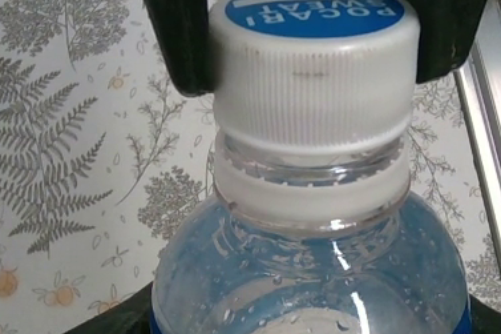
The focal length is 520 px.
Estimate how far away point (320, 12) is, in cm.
6.7
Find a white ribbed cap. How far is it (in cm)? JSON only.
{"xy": [314, 57], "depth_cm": 6.1}
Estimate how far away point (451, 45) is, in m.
0.069
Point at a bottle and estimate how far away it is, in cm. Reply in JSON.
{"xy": [314, 326], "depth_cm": 8.1}
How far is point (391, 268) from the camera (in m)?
0.086
